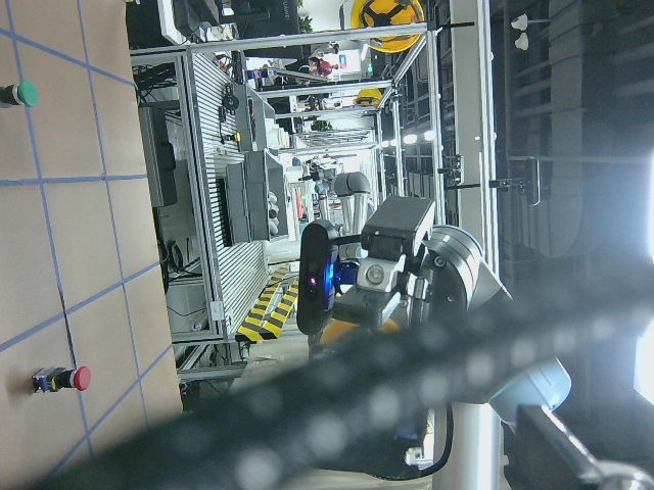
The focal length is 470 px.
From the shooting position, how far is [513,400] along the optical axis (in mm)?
425

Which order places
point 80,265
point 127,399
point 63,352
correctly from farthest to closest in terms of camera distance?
1. point 127,399
2. point 80,265
3. point 63,352

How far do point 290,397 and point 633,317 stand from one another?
0.172 meters

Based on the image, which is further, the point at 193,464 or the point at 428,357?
the point at 428,357

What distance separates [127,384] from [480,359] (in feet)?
3.273

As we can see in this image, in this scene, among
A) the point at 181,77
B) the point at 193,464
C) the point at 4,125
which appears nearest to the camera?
the point at 193,464

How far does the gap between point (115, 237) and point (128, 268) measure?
8.1 cm

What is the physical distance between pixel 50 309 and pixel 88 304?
9.9 centimetres

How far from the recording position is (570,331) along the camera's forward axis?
0.214 meters

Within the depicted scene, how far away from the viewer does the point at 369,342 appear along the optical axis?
168mm

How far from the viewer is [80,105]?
917 millimetres

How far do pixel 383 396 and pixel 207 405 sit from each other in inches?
2.41

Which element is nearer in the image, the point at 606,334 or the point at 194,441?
the point at 194,441

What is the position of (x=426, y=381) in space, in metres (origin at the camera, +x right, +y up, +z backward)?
(0.035, -0.050, -0.172)

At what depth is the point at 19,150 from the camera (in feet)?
2.470

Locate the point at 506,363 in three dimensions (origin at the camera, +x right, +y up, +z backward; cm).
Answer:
(7.6, -5.2, -20.5)

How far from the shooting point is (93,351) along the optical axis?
3.001 ft

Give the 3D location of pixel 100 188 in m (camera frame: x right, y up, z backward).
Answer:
(-0.473, 0.114, -0.967)

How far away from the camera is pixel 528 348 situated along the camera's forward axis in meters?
0.206

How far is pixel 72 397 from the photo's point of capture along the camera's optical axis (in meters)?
0.849

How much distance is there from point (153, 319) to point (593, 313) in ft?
3.535

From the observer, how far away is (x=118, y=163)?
1.031 meters

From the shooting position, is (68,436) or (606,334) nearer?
(606,334)
